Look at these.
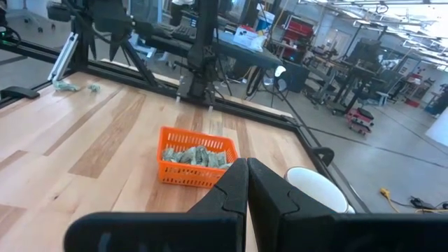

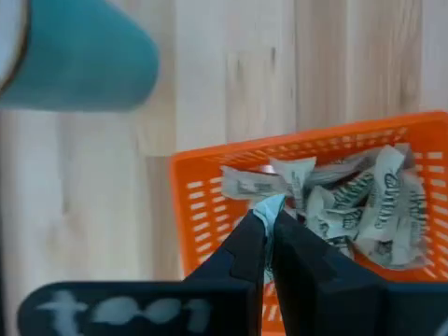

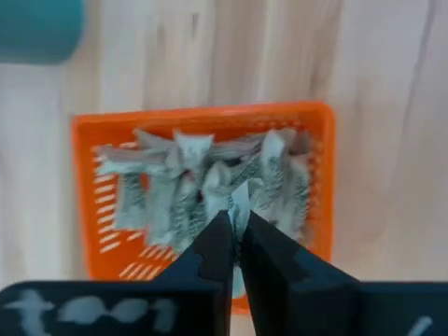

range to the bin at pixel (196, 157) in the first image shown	0.44 m
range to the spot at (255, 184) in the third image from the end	0.08 m
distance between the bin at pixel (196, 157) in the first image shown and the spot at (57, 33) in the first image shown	3.72 m
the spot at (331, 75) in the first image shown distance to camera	4.25 m
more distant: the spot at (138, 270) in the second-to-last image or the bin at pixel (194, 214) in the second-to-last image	the spot at (138, 270) in the second-to-last image
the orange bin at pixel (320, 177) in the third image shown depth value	0.16 m
